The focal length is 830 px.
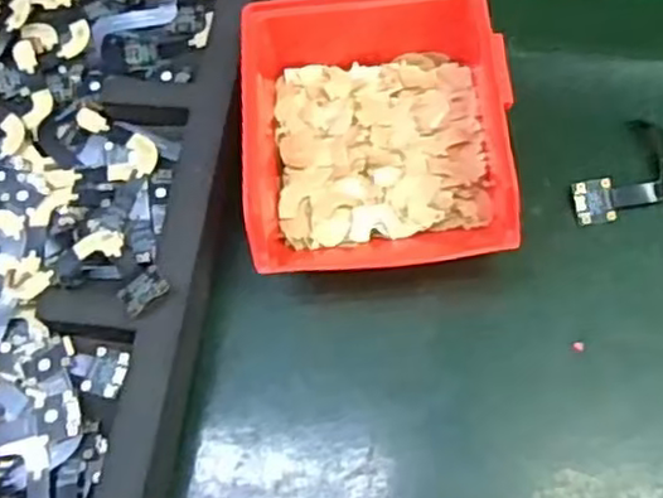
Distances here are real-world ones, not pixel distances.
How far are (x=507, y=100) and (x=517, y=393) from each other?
13.4 cm

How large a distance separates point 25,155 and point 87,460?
0.525 ft

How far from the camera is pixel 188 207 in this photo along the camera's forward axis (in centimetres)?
40.5

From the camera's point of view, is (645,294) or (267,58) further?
(267,58)

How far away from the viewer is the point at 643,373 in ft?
1.248

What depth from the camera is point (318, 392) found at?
393mm

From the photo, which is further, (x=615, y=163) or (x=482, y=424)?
(x=615, y=163)

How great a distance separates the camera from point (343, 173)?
1.371 ft

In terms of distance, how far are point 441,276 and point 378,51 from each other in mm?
132

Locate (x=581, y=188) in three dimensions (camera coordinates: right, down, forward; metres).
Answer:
(0.126, -0.031, 0.408)

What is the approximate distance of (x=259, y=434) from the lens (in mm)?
389

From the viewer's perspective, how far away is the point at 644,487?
0.361m

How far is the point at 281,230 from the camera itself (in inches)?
16.13

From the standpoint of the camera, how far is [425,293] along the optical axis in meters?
0.405

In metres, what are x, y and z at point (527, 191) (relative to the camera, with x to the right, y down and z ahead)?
(0.101, -0.030, 0.421)

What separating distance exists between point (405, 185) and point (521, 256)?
0.067 m

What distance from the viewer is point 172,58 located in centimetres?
45.8

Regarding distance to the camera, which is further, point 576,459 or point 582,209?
point 582,209

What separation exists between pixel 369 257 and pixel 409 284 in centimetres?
2.3

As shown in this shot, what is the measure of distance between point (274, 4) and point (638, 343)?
0.782 ft

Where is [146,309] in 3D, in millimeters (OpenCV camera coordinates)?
(-82, 26, 382)
